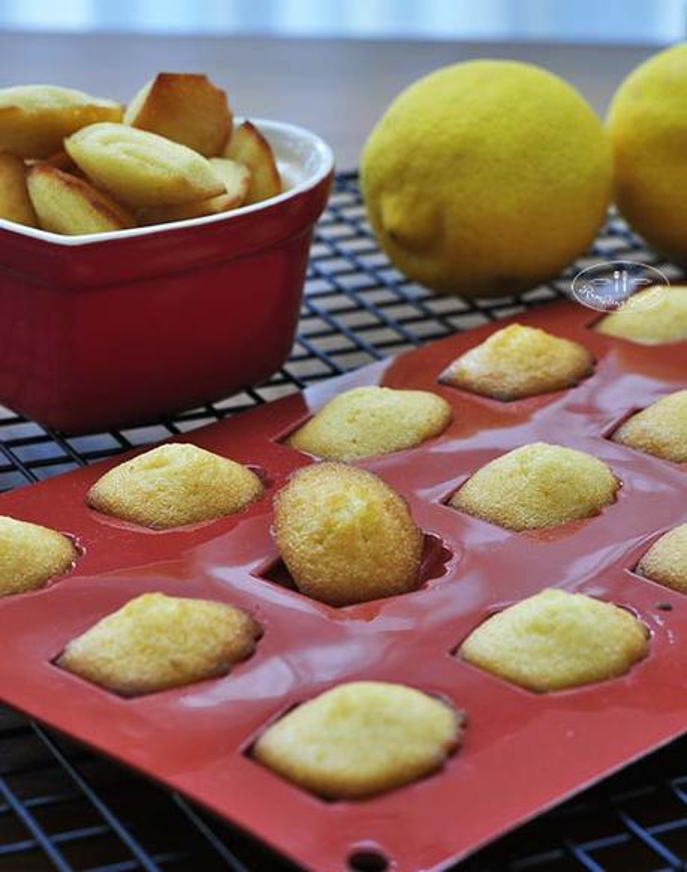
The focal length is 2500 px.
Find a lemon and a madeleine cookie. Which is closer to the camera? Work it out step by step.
Lemon: pixel (487, 177), depth: about 69.5 cm
Madeleine cookie: pixel (361, 739), depth: about 49.5 cm
Comparison: 49.5 < 69.5
Closer: madeleine cookie
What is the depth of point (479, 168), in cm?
69.5
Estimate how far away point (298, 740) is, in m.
0.496
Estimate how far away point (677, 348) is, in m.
0.682
